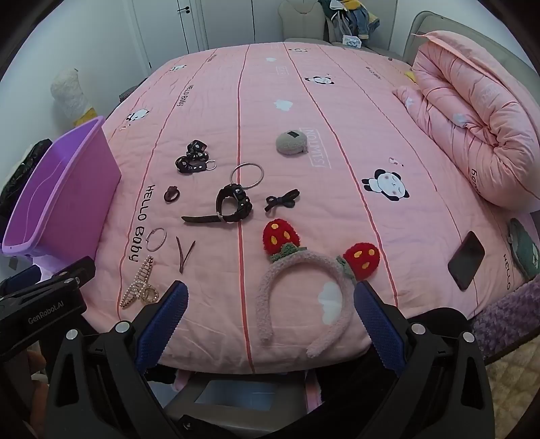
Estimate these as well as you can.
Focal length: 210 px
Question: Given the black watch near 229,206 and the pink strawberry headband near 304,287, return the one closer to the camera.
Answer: The pink strawberry headband.

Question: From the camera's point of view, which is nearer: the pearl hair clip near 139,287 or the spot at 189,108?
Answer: The pearl hair clip near 139,287.

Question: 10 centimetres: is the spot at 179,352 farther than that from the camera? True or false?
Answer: True.

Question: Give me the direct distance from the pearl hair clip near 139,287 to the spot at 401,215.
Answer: 53.7 centimetres.

